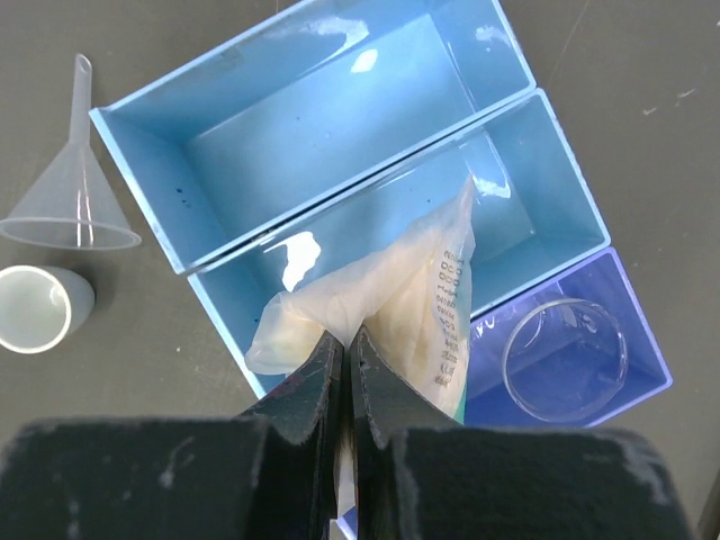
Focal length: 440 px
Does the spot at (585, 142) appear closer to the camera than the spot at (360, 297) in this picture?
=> No
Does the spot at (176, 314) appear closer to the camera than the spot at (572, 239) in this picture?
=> No
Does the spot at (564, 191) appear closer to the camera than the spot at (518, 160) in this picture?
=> Yes
